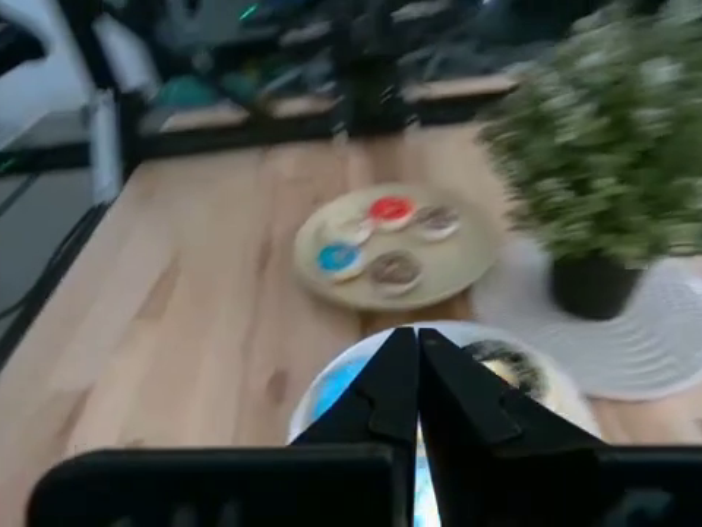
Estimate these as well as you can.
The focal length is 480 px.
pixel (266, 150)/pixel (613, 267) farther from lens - pixel (266, 150)
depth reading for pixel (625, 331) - 14.6 inches
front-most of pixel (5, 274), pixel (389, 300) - pixel (389, 300)
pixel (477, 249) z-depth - 18.0 inches
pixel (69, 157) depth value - 29.7 inches
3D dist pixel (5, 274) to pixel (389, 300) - 17.1 inches
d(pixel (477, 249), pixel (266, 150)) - 15.8 inches
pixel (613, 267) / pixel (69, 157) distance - 30.5 inches
